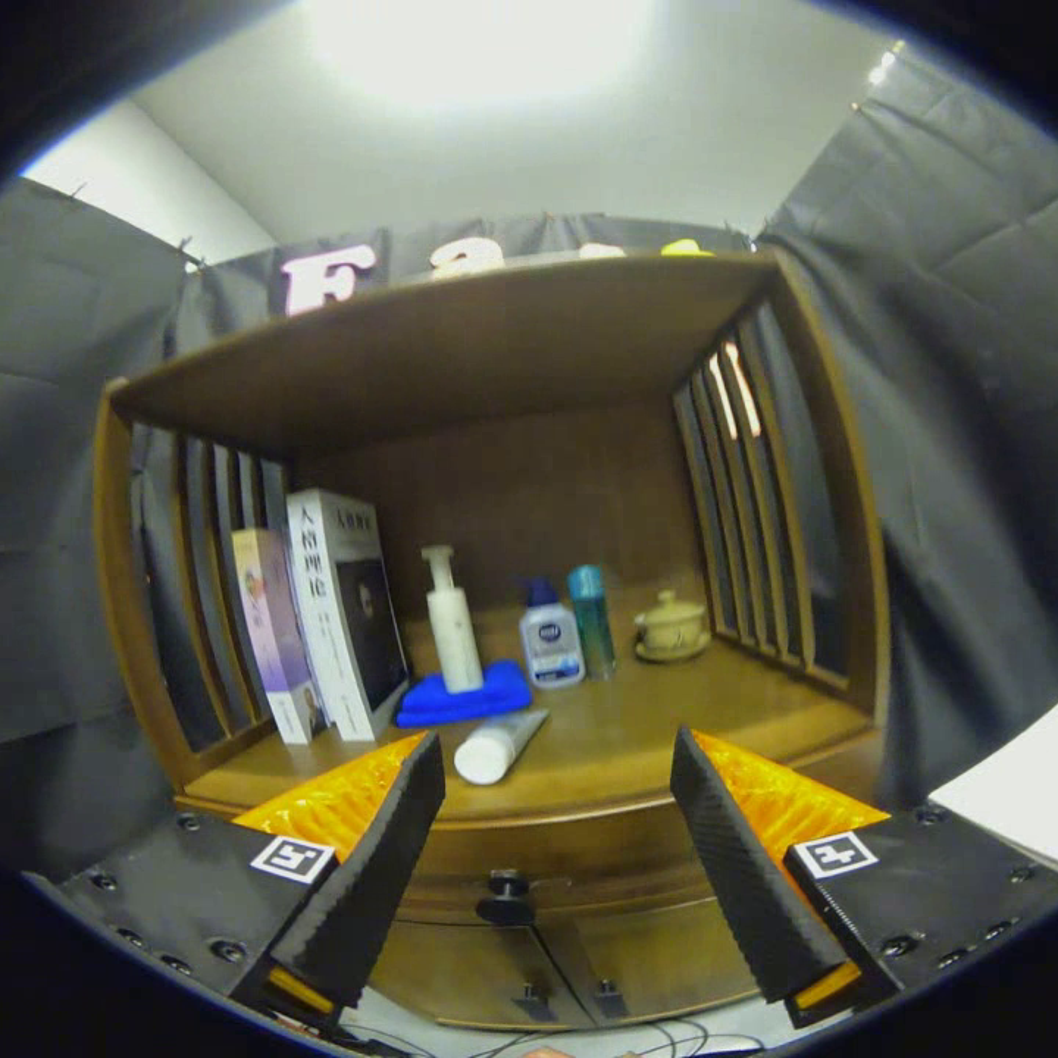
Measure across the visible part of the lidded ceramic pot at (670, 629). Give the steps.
True size ≈ 8.0 cm
Opposite edges: (635, 626), (707, 626)
Apparent size = 707 - 635 = 72 px
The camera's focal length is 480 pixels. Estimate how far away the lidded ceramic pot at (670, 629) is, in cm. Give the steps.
Depth = focal length × true size / apparent size = 480 × 8.0 / 72 = 53.3 cm
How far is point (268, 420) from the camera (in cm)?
41.8
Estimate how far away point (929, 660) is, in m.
0.751
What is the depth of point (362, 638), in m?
0.431
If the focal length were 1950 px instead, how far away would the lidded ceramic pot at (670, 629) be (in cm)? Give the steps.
Depth = focal length × true size / apparent size = 1950 × 8.0 / 72 = 216.7 cm
